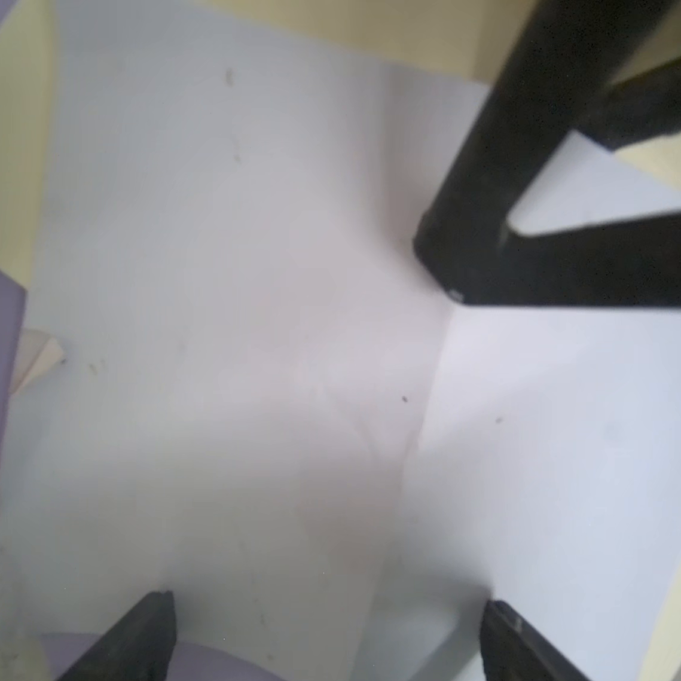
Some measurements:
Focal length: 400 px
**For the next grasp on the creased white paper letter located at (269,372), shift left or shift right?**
left

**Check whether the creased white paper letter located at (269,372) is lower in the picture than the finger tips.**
no

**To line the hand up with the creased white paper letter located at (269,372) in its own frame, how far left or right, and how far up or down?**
left by 0.011 metres, up by 0.050 metres

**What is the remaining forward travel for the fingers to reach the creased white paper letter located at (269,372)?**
0.018 metres

